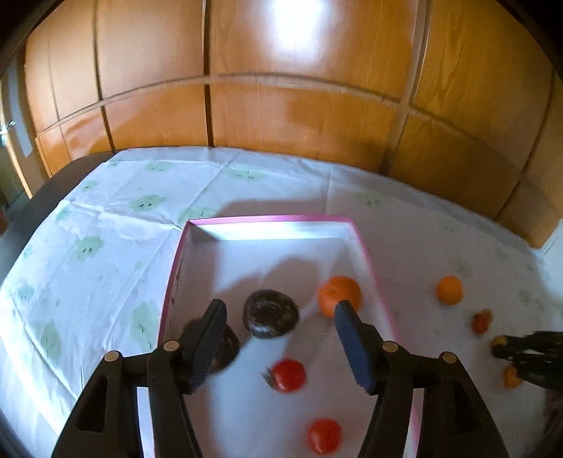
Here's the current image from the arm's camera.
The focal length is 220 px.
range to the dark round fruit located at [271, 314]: 16 centimeters
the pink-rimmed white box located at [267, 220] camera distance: 23 centimeters
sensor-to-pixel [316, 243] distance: 24 centimeters
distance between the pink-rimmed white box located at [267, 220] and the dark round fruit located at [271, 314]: 11 centimeters
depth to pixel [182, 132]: 42 centimeters
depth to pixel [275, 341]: 17 centimeters
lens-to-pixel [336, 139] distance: 37 centimeters
